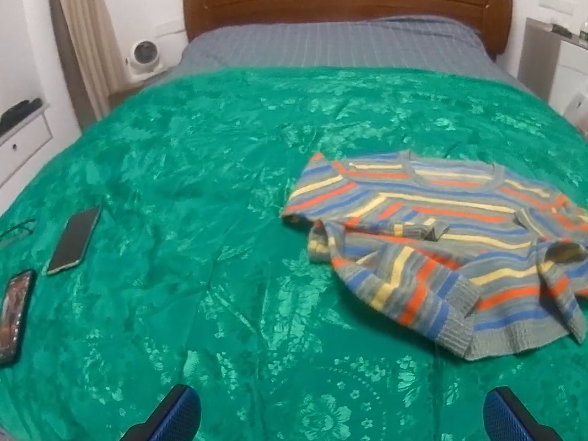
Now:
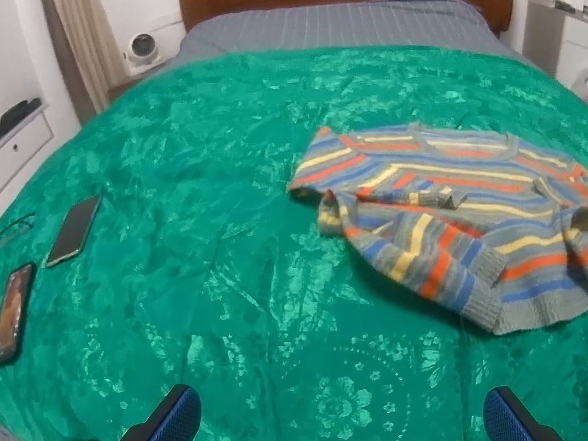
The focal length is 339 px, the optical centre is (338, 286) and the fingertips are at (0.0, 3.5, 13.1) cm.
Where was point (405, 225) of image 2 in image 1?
[388, 257]
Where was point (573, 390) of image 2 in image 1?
[540, 413]
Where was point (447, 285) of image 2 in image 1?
[423, 315]
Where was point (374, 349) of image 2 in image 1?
[355, 370]
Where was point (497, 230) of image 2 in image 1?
[475, 262]
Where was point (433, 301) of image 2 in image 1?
[410, 329]
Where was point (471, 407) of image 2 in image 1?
[442, 425]
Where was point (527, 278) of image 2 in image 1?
[500, 308]
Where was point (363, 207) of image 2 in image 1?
[351, 237]
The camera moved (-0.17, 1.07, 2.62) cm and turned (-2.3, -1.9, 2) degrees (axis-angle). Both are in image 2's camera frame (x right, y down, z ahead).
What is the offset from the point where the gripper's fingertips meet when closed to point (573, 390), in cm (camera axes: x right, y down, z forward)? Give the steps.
In image 1: (540, 413)
Lens distortion: too large to triangulate
Estimated depth ~ 22.6 cm
Right of the camera ~ 19.8 cm
Down from the camera ~ 8.8 cm
From the fingertips = (right, down, depth) - fingertips = (19.8, 8.8, 22.6) - (0.0, 3.5, 13.1) = (19.8, 5.3, 9.5) cm
Would the fingertips close on that exact spot? no
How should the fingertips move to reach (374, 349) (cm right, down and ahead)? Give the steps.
In image 1: (355, 370)
Lens distortion: small
Without the rotation = (355, 370) rotated by (2.3, 1.9, -2) degrees = (369, 355)
Shift in y = 355 - 349 = 6 px, too small to triangulate
Estimated depth ~ 26.2 cm
Right of the camera = (x - centre x) * depth / focal length = (374 - 338) * 26.2 / 339 = 2.8 cm
Down from the camera = (y - centre y) * depth / focal length = (349 - 286) * 26.2 / 339 = 4.9 cm
From the fingertips = (right, down, depth) - fingertips = (2.8, 4.9, 26.2) - (0.0, 3.5, 13.1) = (2.8, 1.4, 13.1) cm
Would the fingertips close on that exact spot? no
